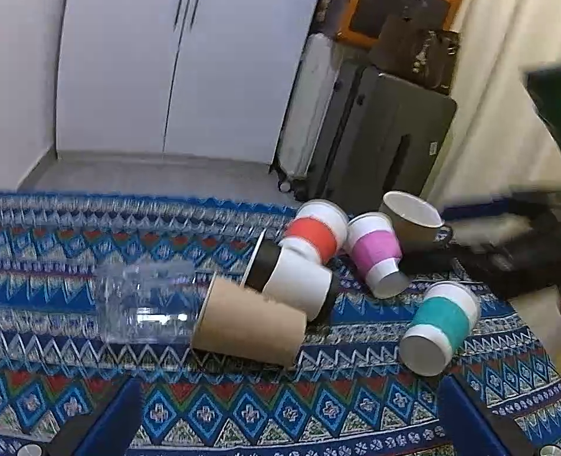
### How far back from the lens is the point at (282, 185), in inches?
60.3 inches

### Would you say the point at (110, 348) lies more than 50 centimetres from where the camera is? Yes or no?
no

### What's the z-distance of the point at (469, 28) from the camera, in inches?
41.8 inches

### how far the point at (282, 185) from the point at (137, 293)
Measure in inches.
50.5 inches

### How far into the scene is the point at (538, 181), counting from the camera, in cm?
83.7 centimetres

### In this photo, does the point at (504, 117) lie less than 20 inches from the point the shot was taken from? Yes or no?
no

